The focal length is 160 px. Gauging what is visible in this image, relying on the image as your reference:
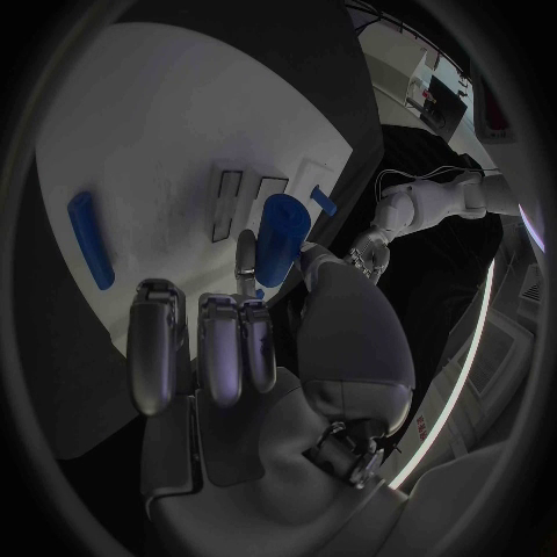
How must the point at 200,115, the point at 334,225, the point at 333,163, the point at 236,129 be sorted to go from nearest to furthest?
the point at 200,115
the point at 236,129
the point at 333,163
the point at 334,225

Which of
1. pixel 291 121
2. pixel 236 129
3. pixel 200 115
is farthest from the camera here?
pixel 291 121

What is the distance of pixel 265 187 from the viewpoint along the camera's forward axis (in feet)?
0.425

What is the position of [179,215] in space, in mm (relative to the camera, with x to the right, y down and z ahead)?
(-72, -38, 101)

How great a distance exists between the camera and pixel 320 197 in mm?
217

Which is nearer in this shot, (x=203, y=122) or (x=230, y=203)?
(x=203, y=122)

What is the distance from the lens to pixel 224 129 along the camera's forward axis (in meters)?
0.086

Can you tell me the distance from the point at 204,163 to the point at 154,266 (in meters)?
0.077

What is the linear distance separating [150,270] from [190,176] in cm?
7.0

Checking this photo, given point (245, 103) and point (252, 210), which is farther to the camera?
point (252, 210)

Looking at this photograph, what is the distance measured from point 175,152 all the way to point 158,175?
0.016m

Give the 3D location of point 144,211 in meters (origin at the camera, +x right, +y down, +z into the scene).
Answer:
(-0.085, -0.035, 0.078)

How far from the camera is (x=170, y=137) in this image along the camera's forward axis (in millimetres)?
64

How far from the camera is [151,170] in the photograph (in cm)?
6.7

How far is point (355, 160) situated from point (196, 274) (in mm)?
383

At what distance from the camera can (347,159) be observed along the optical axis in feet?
0.845

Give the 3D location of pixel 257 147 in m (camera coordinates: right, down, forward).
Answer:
(-0.015, -0.089, 0.115)

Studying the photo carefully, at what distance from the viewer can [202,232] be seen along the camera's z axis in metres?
0.130

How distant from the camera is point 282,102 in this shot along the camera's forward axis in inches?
3.97

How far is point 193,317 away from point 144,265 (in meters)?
0.109

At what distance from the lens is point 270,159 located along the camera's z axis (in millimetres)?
135

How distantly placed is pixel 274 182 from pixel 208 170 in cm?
6.0
